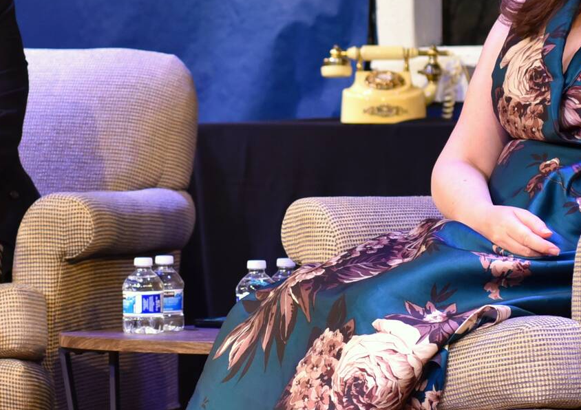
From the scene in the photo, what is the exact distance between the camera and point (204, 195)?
7.68 metres

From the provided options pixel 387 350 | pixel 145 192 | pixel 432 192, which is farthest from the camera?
pixel 145 192

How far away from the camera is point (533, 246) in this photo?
15.8ft

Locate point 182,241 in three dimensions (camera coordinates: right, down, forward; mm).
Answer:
(-216, 72, 6513)

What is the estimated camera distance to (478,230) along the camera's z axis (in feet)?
16.5

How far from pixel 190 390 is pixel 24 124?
120cm

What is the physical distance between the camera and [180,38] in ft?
28.7

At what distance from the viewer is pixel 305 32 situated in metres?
8.36

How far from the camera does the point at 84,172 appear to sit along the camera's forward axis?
684 cm

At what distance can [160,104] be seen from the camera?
6830mm

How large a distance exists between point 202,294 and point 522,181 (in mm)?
2718

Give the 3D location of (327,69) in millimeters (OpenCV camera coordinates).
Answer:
(86, -316, 7630)

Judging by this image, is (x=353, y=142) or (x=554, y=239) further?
(x=353, y=142)

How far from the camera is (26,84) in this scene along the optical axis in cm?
625

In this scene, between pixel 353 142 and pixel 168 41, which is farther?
pixel 168 41

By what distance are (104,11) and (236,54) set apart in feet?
1.81

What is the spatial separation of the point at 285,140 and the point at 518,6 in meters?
2.00

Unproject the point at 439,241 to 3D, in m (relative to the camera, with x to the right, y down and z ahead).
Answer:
(0.23, 0.06, 4.98)

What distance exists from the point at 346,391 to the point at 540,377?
0.98 ft

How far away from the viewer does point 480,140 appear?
5416mm

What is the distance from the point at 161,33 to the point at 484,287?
4.13 m

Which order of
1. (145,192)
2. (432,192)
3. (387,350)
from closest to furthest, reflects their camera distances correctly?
(387,350) → (432,192) → (145,192)

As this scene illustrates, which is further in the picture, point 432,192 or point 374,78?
point 374,78
